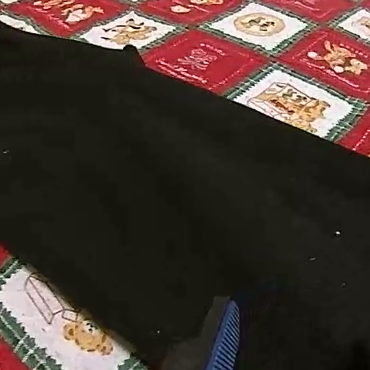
Query: Which of the spot at pixel <337, 80> and the black pants at <231, 193> is at the greater distance from the camera? Format: JSON
Result: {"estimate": "spot at pixel <337, 80>"}
Query: Which of the spot at pixel <47, 169> and the spot at pixel <338, 178> is at the greater distance from the camera? Format: JSON
Result: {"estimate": "spot at pixel <47, 169>"}
Query: Which of the spot at pixel <301, 287> and the spot at pixel <343, 163> is at the greater distance from the camera? Format: JSON
Result: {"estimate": "spot at pixel <343, 163>"}
Query: I want to know how far the spot at pixel <147, 272> is from the camera. I need it in centimetres. Format: JSON
Result: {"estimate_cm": 18.7}
Query: distance from camera to the spot at pixel <162, 232> in centimetres? Format: JSON
Result: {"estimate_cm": 19.7}
Query: Give me the direct distance from the spot at pixel <338, 178> to the spot at pixel <301, 287>. I need it in centimetres. Format: JSON
Result: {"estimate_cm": 7.0}
